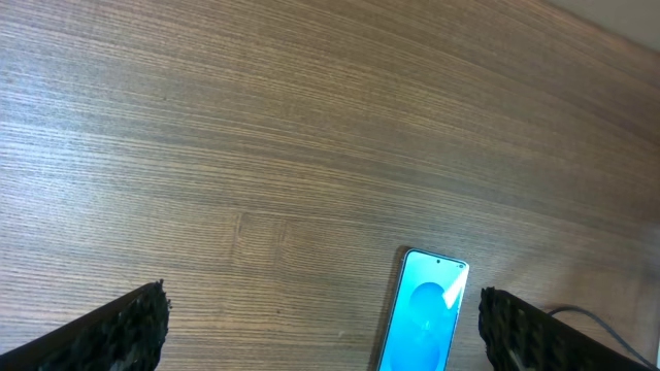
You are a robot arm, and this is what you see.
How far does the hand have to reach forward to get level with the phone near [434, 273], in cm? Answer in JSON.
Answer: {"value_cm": 17.6}
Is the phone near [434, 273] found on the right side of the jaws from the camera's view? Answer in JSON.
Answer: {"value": true}
